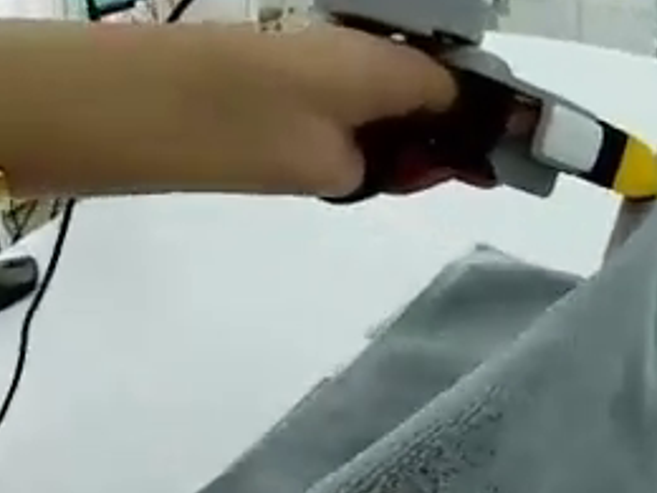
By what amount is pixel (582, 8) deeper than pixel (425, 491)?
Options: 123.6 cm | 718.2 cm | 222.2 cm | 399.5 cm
222.2 cm
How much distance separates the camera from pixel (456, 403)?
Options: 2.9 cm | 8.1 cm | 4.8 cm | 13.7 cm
13.7 cm
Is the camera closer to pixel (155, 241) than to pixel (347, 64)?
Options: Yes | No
No
